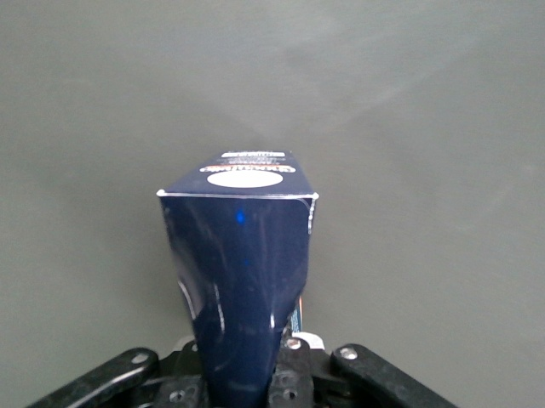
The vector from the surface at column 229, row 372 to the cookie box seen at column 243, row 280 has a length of 1.1 inches.
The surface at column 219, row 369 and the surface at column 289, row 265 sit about 1.4 inches from each other.
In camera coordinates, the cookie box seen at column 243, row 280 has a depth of 3.5 inches.
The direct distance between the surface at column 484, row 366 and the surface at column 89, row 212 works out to 14.8 inches.
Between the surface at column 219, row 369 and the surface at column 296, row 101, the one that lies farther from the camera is the surface at column 296, row 101.
